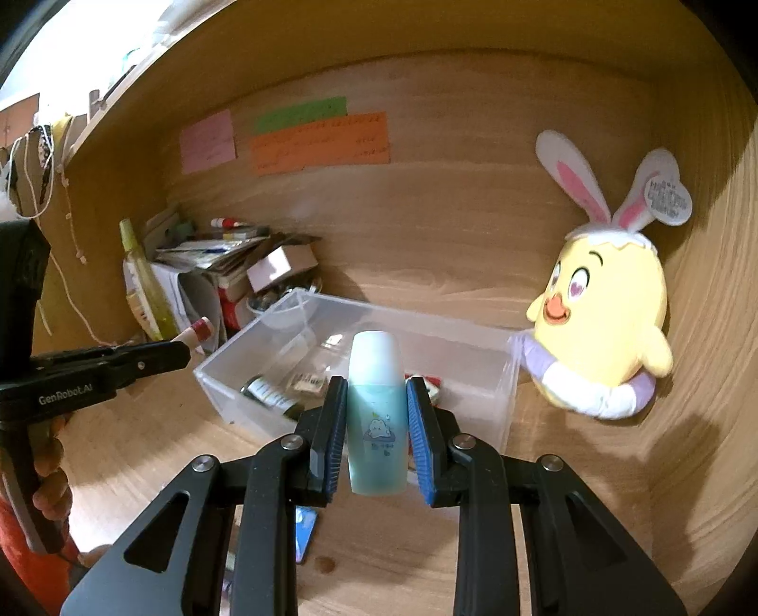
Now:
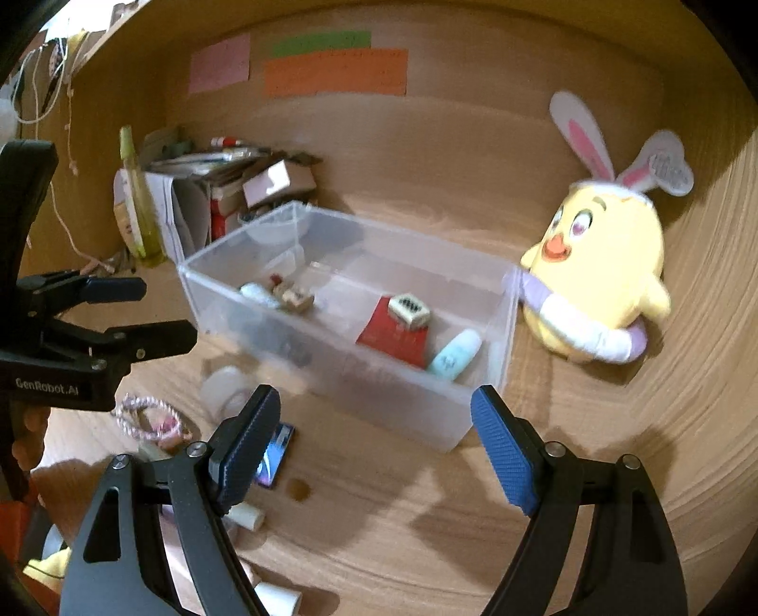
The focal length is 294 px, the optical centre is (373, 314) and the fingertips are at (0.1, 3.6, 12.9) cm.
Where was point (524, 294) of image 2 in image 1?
[526, 364]
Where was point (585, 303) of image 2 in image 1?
[587, 367]
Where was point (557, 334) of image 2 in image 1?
[560, 400]
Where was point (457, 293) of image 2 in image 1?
[463, 364]
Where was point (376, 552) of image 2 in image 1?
[396, 612]
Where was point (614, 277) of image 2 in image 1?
[615, 336]
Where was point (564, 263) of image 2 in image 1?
[565, 325]
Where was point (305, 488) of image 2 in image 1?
[330, 562]
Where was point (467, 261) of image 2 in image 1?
[469, 335]
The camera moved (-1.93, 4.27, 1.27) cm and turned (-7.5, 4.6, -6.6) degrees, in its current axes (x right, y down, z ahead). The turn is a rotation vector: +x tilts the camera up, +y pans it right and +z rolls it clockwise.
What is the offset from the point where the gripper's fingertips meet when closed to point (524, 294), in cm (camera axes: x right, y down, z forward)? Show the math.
Same point in image 1: (526, 364)
Lens distortion: too large to triangulate
Depth by eye ≈ 22.6 cm
Right of the camera ≈ 12.8 cm
Down from the camera ≈ -1.7 cm
Offset = (right, down, depth) − fingertips = (12.8, -1.7, 22.6) − (0.1, 3.6, 12.9) = (12.7, -5.3, 9.7) cm
Between the fingers? no
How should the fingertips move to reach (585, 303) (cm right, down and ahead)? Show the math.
Same point in image 1: (587, 367)
Lens distortion: too large to triangulate
Depth by eye ≈ 18.8 cm
Right of the camera ≈ 16.8 cm
Down from the camera ≈ -0.9 cm
Offset = (right, down, depth) − fingertips = (16.8, -0.9, 18.8) − (0.1, 3.6, 12.9) = (16.7, -4.5, 5.9) cm
Between the fingers? no
